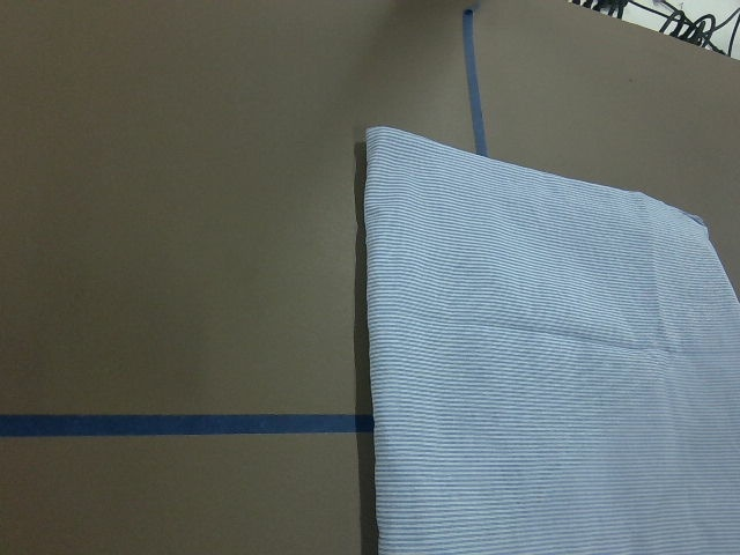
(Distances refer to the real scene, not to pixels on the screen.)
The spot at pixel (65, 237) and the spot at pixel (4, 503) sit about 13 centimeters from each other.
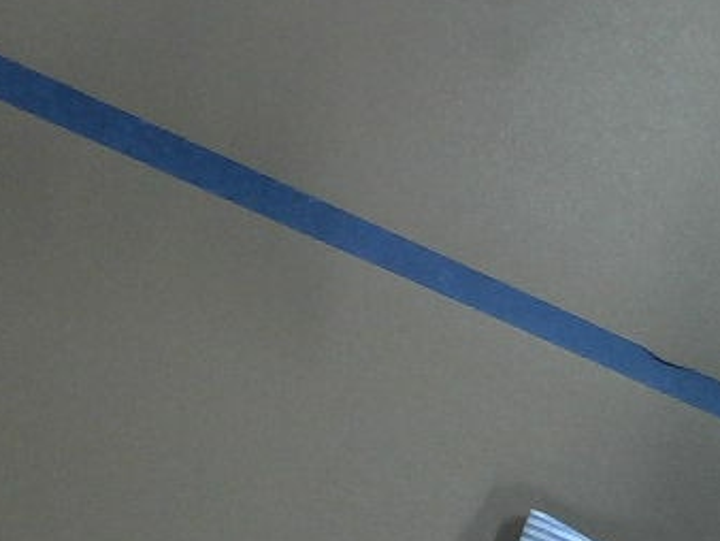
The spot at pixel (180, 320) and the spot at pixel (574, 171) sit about 12 centimeters from each other.
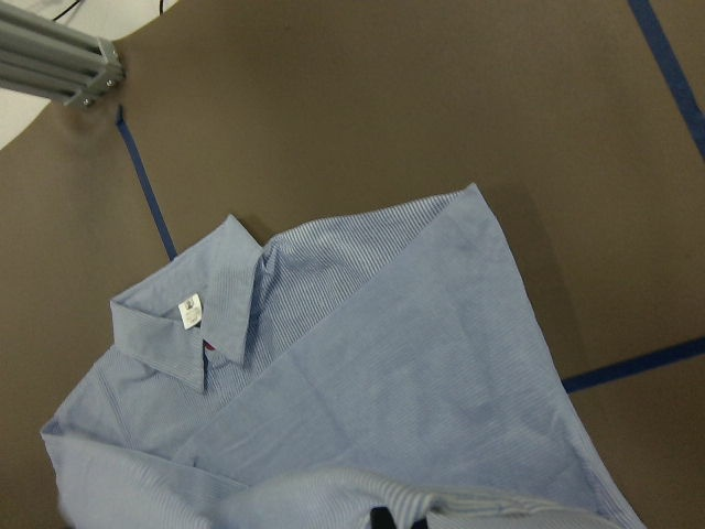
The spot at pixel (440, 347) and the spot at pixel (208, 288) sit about 21 centimeters from each other.
